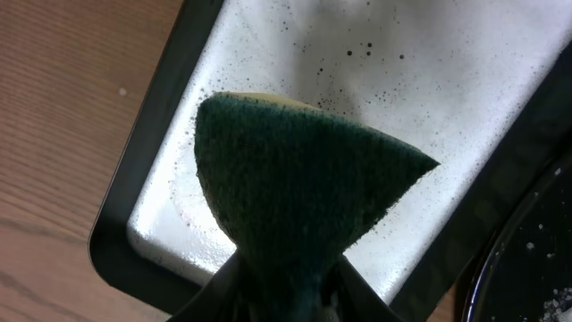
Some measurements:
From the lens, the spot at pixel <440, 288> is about 15.9 centimeters away.
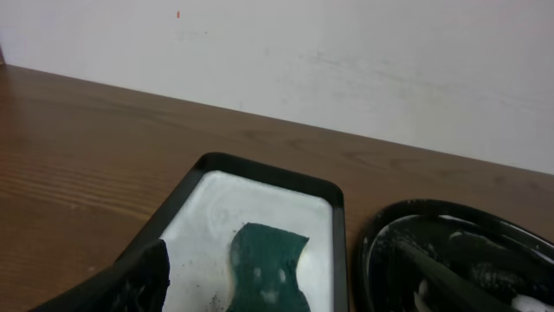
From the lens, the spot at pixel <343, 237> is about 31.7 centimeters away.
